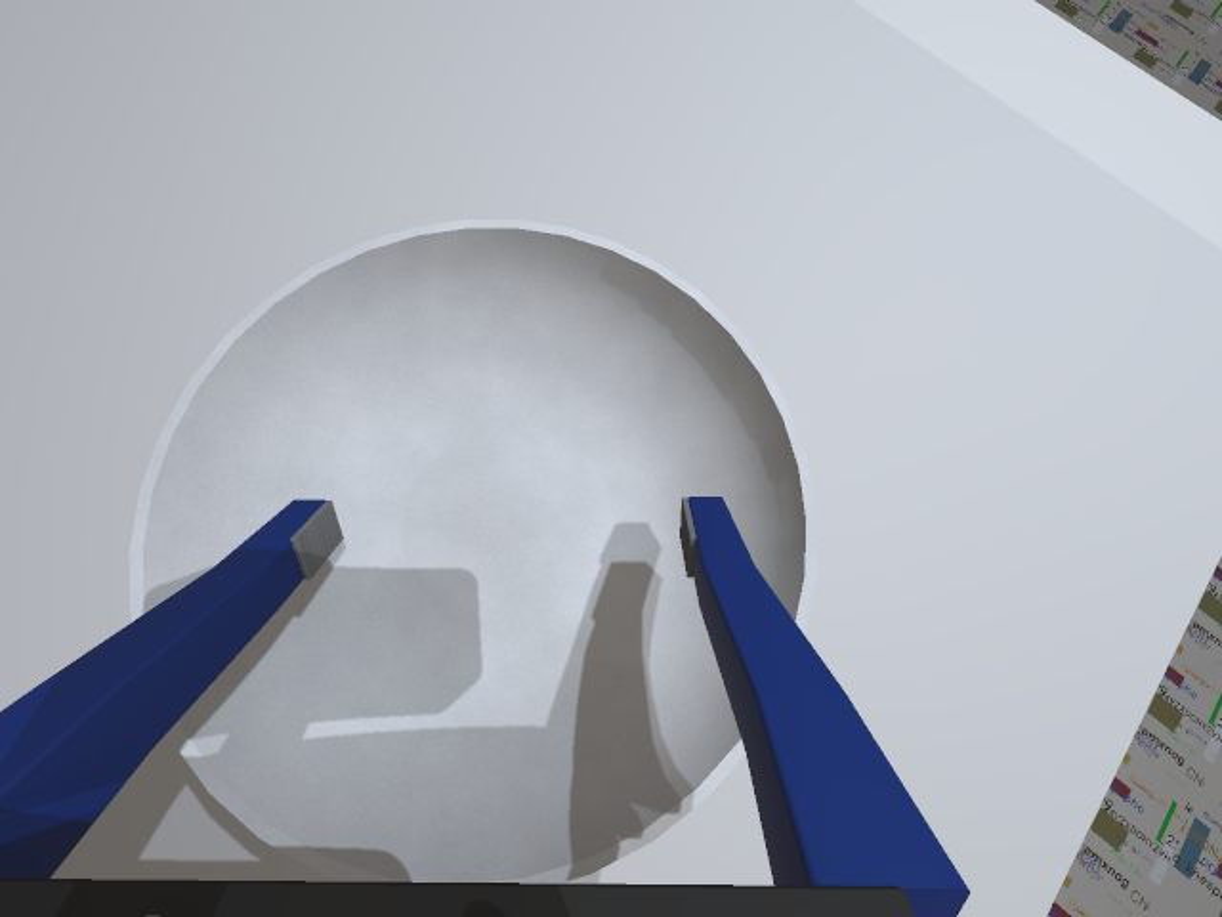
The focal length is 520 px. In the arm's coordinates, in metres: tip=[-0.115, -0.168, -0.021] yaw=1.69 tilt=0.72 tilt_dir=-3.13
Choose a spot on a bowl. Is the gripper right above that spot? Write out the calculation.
Bowl: at (474, 551)
Spot straight below the gripper: (521, 531)
Gap right in the image ≈ -0.015 m
Gap up in the image ≈ -0.007 m
Image right, in the arm's axes = (cos(yaw), sin(yaw)) = (cos(1.69), sin(1.69)) = (-0.119, 0.993)
Image up, in the arm's axes = (-sin(yaw), cos(yaw)) = (-0.993, -0.119)
Move = gap right * image right + gap up * image up = -0.015 * (-0.119, 0.993) + (-0.007) * (-0.993, -0.119) = (0.009, -0.014) m
Goal = tip + move = (-0.115, -0.168) + (0.009, -0.014) = (-0.106, -0.182) m
Length of the move = sqrt(0.009^2 + (-0.014)^2) = 0.017 m
Lined up (within 0.02 m)? 0.017 < 0.02, so yes
